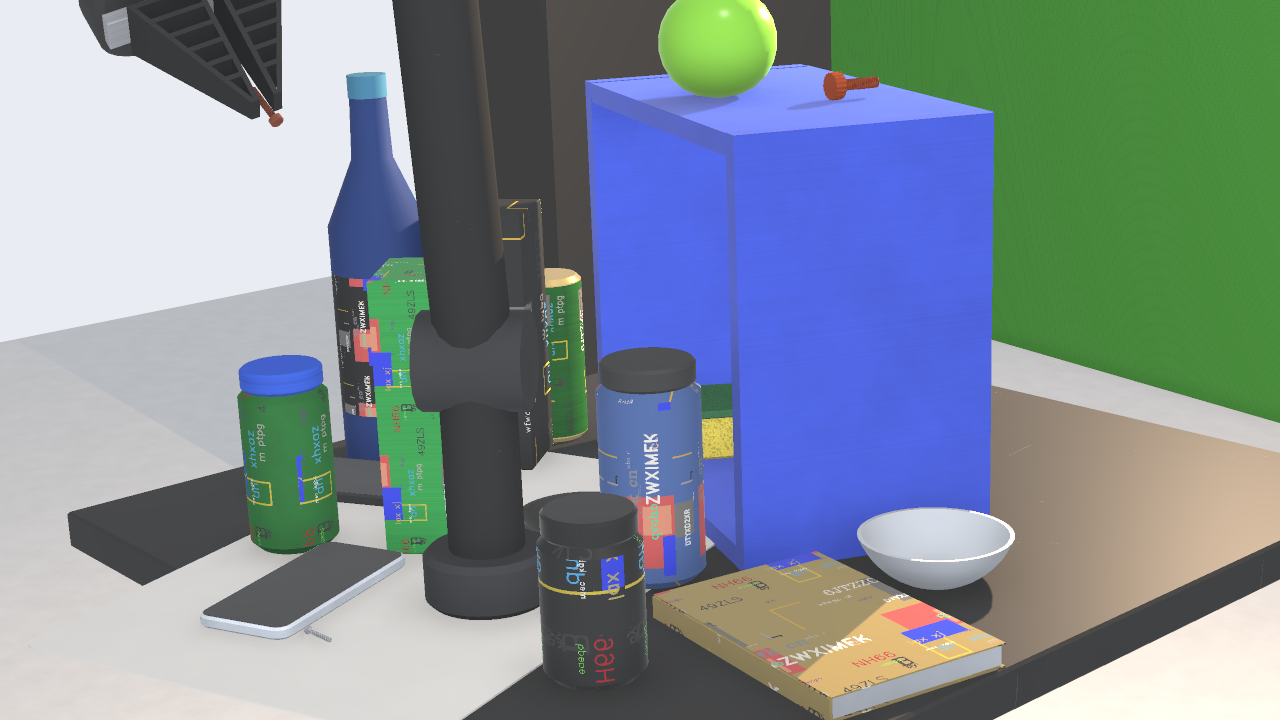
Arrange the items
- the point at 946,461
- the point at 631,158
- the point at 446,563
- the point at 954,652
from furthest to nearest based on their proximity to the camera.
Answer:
the point at 631,158, the point at 946,461, the point at 446,563, the point at 954,652

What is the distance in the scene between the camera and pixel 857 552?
1.287 metres

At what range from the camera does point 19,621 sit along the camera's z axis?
3.637 meters

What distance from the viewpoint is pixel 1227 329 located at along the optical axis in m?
4.612

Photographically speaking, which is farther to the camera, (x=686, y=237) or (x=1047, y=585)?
(x=686, y=237)

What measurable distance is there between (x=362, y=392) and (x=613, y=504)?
449 mm

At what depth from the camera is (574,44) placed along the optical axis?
3.159 metres

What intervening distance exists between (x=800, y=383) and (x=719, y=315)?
0.316 metres

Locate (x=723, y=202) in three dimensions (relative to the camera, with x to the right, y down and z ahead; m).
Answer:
(0.066, -0.125, 1.531)

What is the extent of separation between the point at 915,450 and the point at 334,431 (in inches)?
141.31

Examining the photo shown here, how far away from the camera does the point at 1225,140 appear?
4520mm

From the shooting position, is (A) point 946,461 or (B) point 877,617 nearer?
(B) point 877,617

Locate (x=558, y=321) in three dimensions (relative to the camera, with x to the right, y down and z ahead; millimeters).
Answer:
(-65, -30, 1528)

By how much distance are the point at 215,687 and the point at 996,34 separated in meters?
4.311

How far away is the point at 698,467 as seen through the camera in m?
1.235

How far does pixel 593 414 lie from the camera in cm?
162.9

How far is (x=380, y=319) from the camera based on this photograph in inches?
50.29
